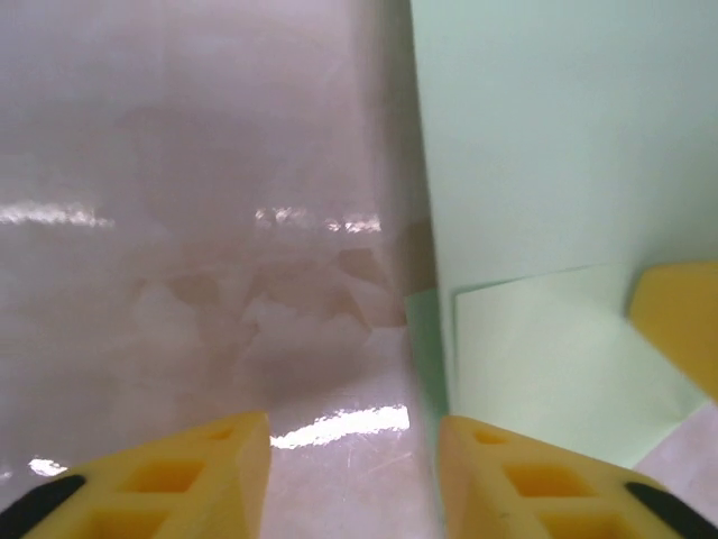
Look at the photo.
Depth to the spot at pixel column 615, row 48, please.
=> Around 11.9cm.
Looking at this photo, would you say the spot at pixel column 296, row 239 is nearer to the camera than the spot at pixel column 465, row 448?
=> No.
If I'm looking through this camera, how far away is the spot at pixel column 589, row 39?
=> Around 11.5cm.
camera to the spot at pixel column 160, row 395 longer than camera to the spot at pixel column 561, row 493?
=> Yes.
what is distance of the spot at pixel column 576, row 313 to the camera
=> Around 12.9cm.
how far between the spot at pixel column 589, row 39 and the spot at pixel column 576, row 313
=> Around 7.5cm.
